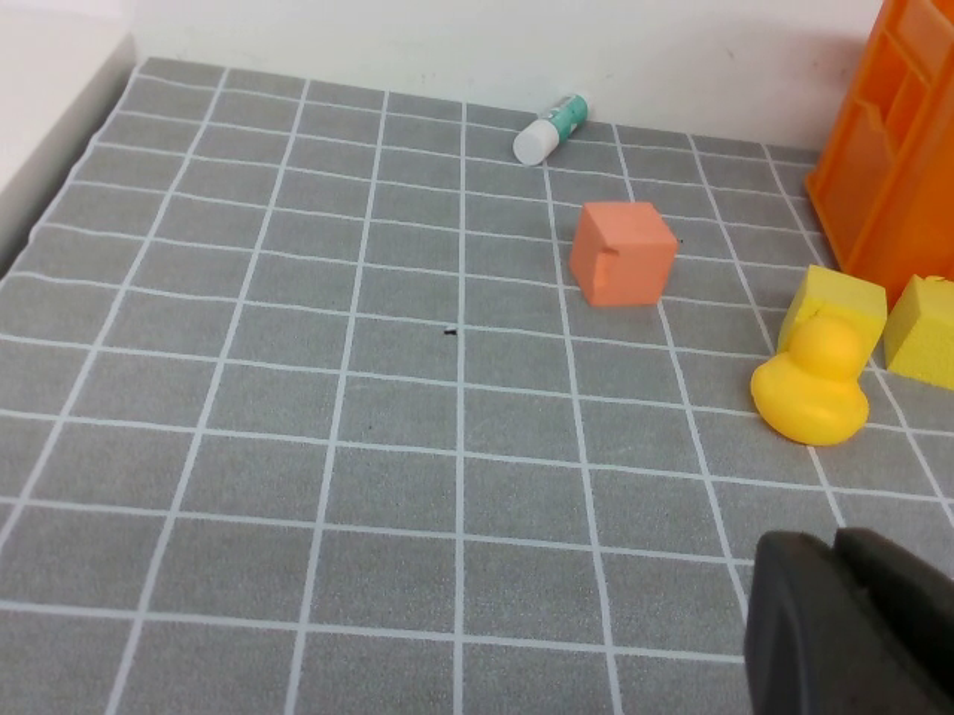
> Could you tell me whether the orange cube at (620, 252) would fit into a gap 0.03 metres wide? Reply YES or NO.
NO.
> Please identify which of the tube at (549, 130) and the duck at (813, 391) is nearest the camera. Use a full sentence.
Looking at the tube at (549, 130) and the duck at (813, 391), the camera sits closer to the duck.
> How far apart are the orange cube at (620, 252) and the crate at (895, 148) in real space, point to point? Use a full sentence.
The crate at (895, 148) lies at a distance from the orange cube at (620, 252) of about 0.152 metres.
